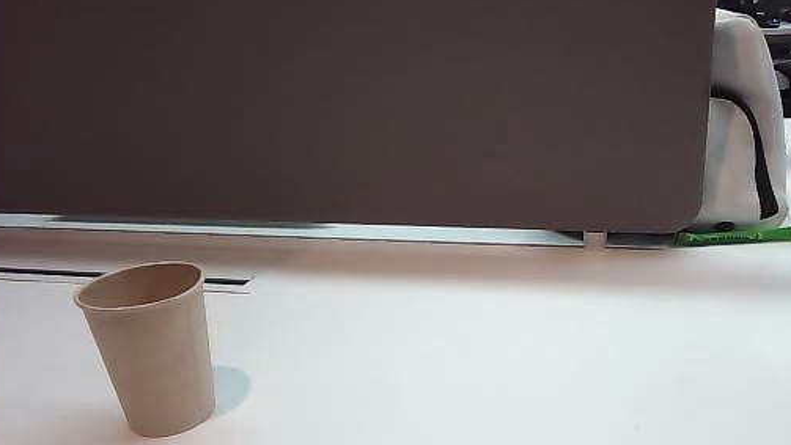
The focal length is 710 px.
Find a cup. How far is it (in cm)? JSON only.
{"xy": [145, 313], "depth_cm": 40.7}
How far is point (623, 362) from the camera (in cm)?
50.5
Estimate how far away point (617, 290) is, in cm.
62.1
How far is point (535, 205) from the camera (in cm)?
71.0
